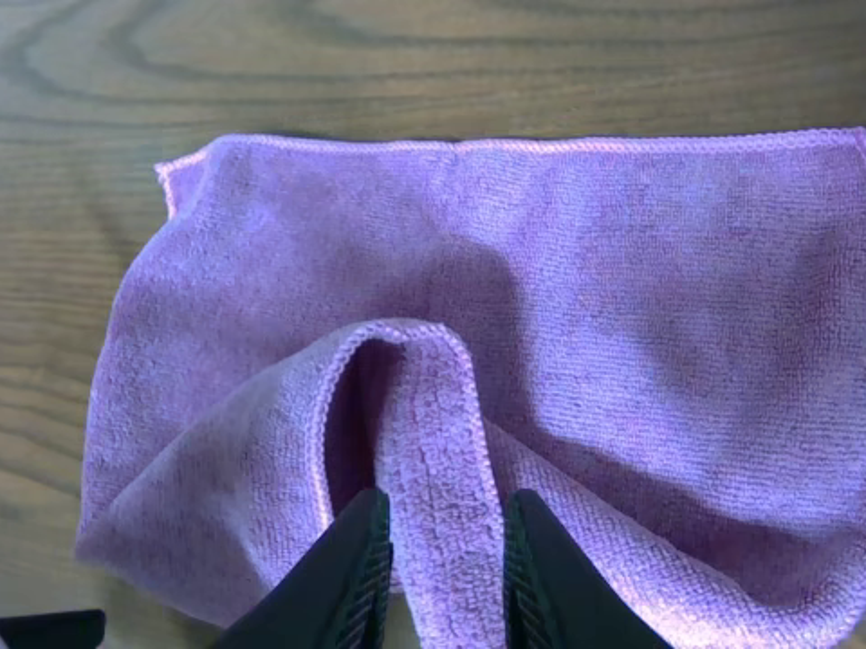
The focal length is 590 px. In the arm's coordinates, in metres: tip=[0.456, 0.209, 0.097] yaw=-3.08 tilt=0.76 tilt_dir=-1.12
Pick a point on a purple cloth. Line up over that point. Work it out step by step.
Purple cloth: at (608, 251)
Where the gripper would land: (554, 508)
Error right in the picture: about 0.022 m
Error up in the picture: about 0.084 m
Picture right, in the arm's axes = (cos(yaw), sin(yaw)) = (cos(-3.08), sin(-3.08)) = (-0.998, -0.062)
Picture up, in the arm's axes = (-sin(yaw), cos(yaw)) = (0.062, -0.998)
Move = error right * picture right + error up * picture up = 0.022 * (-0.998, -0.062) + 0.084 * (0.062, -0.998) = (-0.017, -0.085) m
Goal = tip + move = (0.456, 0.209) + (-0.017, -0.085) = (0.439, 0.124) m
Distance to move = sqrt((-0.017)^2 + (-0.085)^2) = 0.087 m
Lined up before the move (within 0.02 m)? 0.087 >= 0.02, so no
